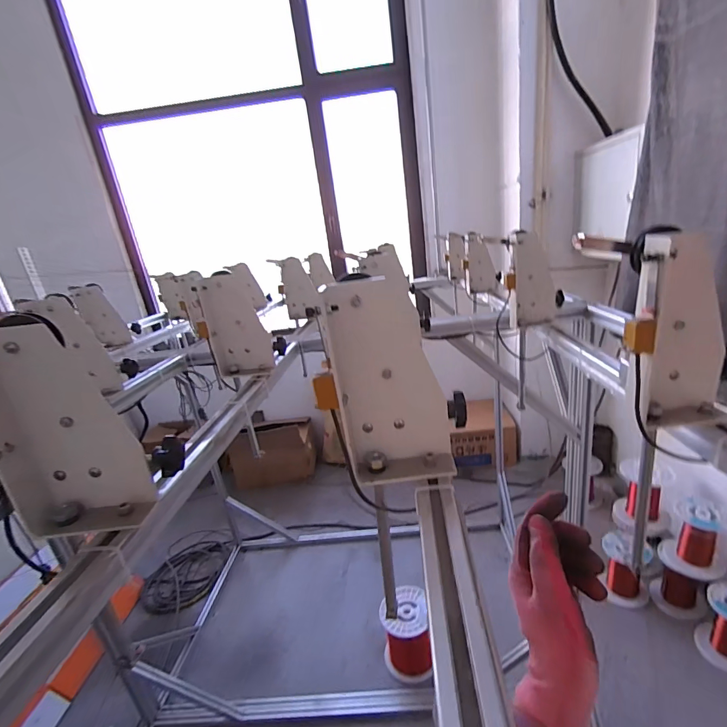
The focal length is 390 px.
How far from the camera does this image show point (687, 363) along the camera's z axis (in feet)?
1.170

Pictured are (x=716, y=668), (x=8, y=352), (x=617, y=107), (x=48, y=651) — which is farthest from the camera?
(x=617, y=107)

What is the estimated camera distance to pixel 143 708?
1379 millimetres

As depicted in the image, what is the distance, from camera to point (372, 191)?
2480 mm

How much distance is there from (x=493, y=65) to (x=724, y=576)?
2.483 meters

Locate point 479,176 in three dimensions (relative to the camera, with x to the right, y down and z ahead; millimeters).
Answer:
(654, -1032, 2198)

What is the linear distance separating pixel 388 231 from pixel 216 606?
2.243 m

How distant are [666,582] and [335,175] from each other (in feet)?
8.533

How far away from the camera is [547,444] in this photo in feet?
7.288

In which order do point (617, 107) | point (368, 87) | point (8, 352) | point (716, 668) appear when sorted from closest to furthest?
point (8, 352)
point (716, 668)
point (617, 107)
point (368, 87)

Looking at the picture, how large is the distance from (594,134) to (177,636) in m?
2.848

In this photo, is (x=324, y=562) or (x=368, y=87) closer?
(x=324, y=562)

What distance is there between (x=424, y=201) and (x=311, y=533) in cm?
203.6

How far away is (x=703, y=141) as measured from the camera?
3.089 ft

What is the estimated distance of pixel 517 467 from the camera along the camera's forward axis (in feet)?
7.718

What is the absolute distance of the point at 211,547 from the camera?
7.135 feet

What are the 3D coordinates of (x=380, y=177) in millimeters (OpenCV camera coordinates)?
(112, -1128, 2455)

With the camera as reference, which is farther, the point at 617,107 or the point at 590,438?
the point at 617,107

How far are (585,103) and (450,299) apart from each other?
1.090 m

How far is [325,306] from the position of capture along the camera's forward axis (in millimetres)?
292

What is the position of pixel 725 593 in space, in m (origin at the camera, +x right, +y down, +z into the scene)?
(1.172, 0.744, 1.173)

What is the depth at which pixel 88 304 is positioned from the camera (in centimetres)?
107.0

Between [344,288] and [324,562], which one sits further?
[324,562]
